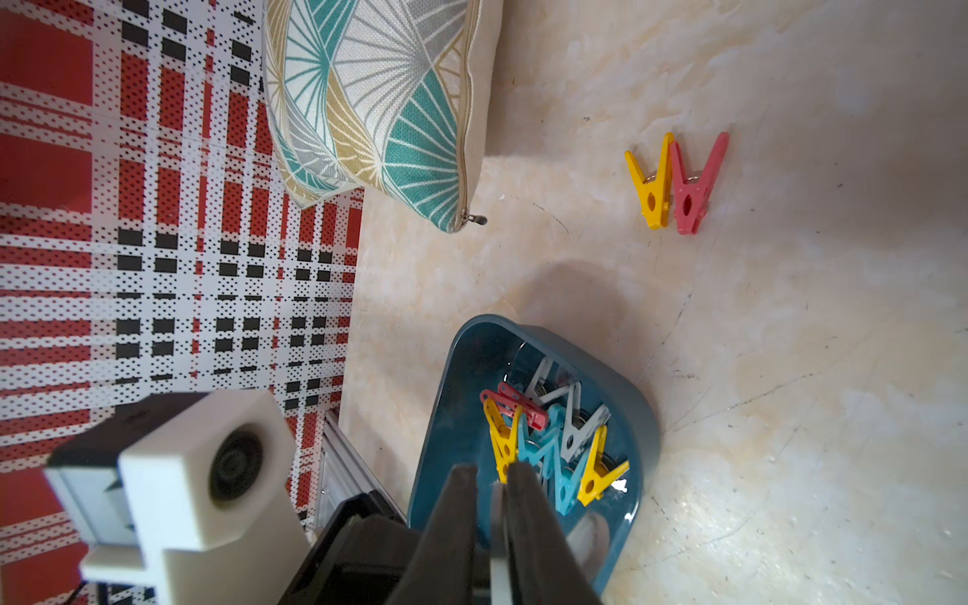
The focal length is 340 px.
Which of the red clothespin at 505,398 or the yellow clothespin at 653,192 survives longer if the picture is cropped upward from its bottom? The yellow clothespin.
Discarding the one that sits lower in the picture, which of the yellow clothespin at 653,192 or the red clothespin at 505,398 is kept? The yellow clothespin.
If this photo is mirrored horizontally, which side of the yellow peg at 502,435 will the yellow clothespin at 653,192 be on, left or right? Left.
Suppose the red clothespin at 505,398 stays put and the yellow clothespin at 653,192 is blown toward it. Would the yellow clothespin at 653,192 drift to the right in the photo? No.
